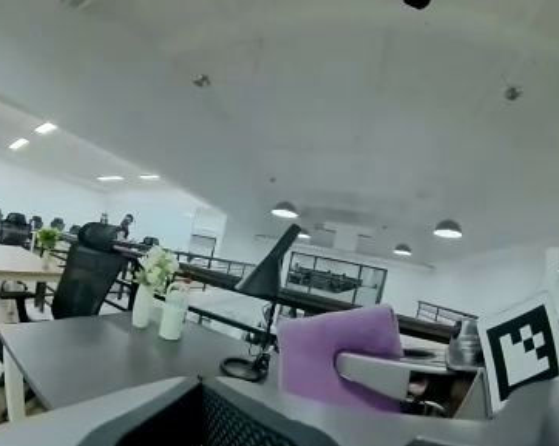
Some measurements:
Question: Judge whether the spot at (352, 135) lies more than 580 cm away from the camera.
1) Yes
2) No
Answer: 2)

